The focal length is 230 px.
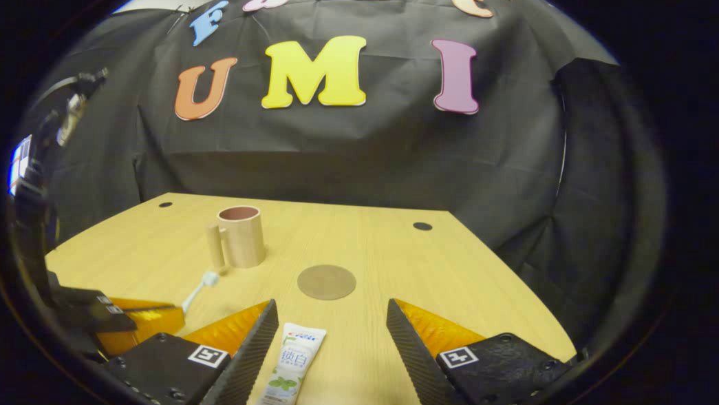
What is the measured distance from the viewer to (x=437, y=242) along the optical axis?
1.642 feet

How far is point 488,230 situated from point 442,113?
1.489ft

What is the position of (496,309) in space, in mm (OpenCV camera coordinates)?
(230, 194, 265)

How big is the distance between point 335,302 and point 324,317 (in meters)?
0.04

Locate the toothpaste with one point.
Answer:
(287,372)

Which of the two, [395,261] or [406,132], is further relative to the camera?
[406,132]

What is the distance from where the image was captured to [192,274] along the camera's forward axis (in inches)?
11.17

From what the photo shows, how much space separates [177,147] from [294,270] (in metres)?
0.89

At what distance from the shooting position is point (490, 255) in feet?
1.44

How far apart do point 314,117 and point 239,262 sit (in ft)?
1.82

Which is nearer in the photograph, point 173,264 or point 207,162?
point 173,264

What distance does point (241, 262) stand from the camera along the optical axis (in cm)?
33.2

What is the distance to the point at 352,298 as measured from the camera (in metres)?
0.30

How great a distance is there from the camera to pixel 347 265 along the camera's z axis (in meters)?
0.39

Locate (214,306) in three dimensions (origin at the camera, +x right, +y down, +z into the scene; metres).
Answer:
(-0.204, 0.170, 0.230)

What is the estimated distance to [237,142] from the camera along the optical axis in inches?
27.34

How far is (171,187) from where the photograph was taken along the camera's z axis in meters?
0.75

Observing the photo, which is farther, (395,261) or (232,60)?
(232,60)
